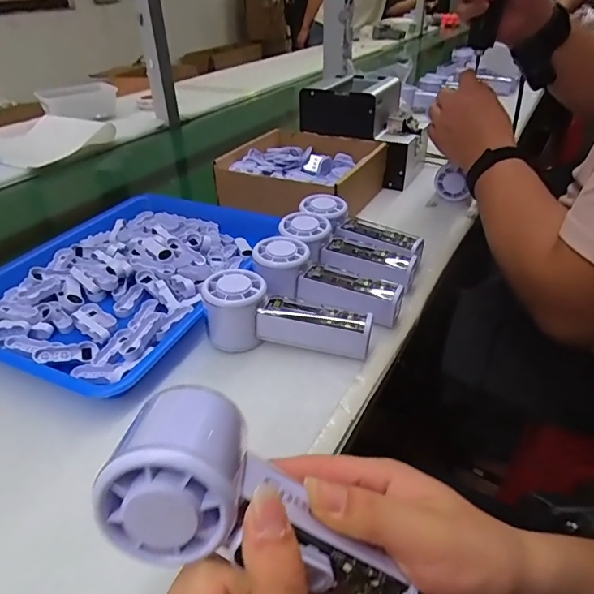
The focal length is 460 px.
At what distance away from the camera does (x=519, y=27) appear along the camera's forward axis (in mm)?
611

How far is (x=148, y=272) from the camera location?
50.1 cm

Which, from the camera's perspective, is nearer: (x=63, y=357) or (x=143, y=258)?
(x=63, y=357)

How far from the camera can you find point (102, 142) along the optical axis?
3.141ft

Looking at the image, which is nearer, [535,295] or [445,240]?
[535,295]

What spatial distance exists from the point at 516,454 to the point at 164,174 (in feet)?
3.09

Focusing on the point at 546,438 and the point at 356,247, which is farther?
the point at 546,438

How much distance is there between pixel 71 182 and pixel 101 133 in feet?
0.42

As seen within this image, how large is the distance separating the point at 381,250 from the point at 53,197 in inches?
27.70

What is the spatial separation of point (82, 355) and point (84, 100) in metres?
0.94

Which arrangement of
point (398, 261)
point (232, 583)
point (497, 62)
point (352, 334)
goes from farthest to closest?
point (497, 62) > point (398, 261) > point (352, 334) > point (232, 583)

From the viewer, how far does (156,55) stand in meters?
1.05

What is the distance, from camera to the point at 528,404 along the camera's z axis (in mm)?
597

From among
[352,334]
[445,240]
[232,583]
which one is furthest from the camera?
[445,240]

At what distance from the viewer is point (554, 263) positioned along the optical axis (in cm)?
40.9

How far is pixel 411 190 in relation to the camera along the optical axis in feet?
2.36

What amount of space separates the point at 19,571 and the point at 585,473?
648mm

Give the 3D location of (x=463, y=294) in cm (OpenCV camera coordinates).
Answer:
(23.4, -0.3, 64.3)

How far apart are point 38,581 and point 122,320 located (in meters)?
0.24

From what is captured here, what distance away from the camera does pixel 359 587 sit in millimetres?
219

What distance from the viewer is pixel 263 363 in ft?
1.35

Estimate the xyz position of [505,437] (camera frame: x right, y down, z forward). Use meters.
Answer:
(0.328, 0.221, 0.719)

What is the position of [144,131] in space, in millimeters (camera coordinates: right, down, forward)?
(-367, -398, 1106)
